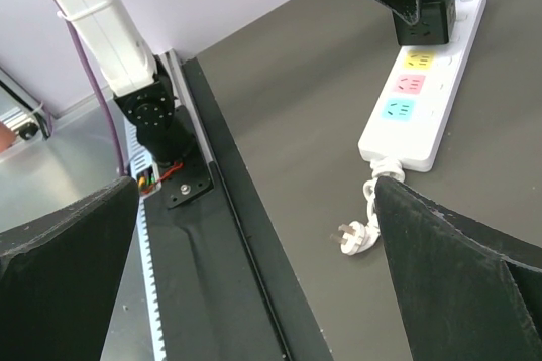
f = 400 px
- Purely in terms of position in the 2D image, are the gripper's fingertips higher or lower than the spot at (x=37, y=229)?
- In the 2D image, the gripper's fingertips appear higher than the spot at (x=37, y=229).
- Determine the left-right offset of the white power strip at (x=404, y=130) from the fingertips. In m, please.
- 0.155m right, roughly.
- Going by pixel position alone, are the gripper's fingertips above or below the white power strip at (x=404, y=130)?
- The gripper's fingertips appear below the white power strip at (x=404, y=130) in the picture.
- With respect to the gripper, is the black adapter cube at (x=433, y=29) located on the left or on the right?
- Right, I think.
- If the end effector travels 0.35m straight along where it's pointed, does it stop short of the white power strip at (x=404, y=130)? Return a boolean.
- False
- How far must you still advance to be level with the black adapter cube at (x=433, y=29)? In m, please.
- Something like 0.301m.
